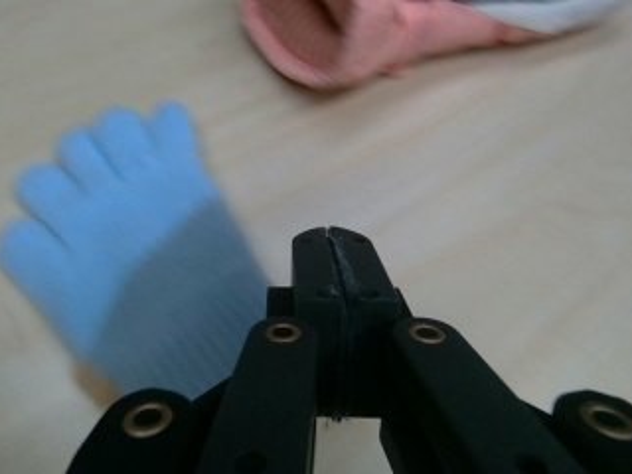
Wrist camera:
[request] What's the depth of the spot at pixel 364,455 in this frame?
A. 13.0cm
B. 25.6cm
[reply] A
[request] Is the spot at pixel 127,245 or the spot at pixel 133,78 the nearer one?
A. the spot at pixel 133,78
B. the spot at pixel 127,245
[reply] B
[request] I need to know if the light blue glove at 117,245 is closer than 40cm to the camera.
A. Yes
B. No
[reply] A
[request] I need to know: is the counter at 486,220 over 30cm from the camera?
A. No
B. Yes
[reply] A
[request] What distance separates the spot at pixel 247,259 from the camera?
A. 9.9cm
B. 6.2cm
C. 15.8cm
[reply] C
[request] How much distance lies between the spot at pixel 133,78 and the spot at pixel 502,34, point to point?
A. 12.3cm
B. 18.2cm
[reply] B
